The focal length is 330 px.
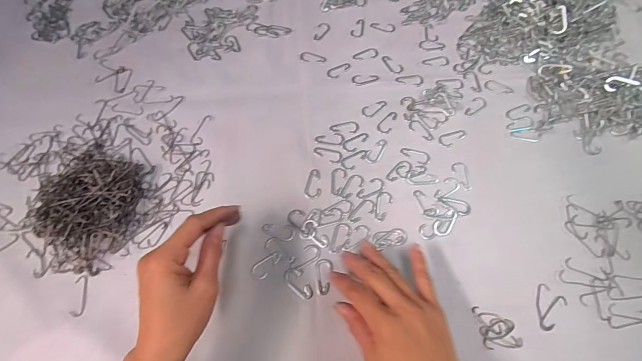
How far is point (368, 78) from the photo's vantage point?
0.449 metres

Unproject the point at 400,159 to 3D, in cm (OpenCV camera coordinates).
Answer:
(9.7, -2.6, 40.1)

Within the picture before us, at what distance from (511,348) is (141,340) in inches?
13.11

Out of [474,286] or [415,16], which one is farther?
[415,16]

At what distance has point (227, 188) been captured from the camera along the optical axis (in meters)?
0.389

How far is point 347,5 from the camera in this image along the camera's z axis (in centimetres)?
50.1

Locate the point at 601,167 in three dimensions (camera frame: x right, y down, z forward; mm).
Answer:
(337, -16, 392)

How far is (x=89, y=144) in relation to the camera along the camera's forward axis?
415mm

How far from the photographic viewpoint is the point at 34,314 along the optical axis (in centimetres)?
34.1

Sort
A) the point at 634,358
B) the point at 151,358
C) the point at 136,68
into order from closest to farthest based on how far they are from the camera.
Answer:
the point at 151,358
the point at 634,358
the point at 136,68

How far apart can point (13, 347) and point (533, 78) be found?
2.238 feet

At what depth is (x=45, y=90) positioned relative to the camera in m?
0.446

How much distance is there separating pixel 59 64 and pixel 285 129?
33.9 centimetres

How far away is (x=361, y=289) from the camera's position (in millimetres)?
293

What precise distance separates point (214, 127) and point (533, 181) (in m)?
0.395

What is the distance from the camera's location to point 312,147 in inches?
16.09

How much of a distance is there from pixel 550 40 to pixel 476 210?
276 mm

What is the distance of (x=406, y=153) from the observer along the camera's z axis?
40.3 cm

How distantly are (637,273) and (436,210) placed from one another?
21.2cm

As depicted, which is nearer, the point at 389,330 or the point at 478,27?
the point at 389,330

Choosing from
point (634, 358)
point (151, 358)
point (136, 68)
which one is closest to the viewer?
point (151, 358)

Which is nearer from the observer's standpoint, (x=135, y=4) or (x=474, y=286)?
(x=474, y=286)

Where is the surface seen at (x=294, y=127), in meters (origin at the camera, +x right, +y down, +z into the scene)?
(-0.035, -0.069, 0.421)
